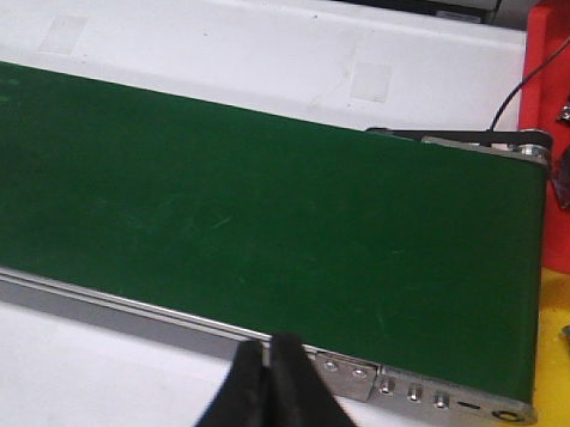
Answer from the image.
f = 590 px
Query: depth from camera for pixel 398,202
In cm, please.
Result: 35.8 centimeters
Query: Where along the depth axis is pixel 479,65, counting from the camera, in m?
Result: 0.505 meters
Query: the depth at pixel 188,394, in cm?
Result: 37.2 centimeters
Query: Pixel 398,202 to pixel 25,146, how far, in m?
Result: 0.242 meters
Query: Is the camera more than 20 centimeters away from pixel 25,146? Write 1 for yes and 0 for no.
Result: 1
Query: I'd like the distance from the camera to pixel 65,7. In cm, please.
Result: 55.2 centimeters
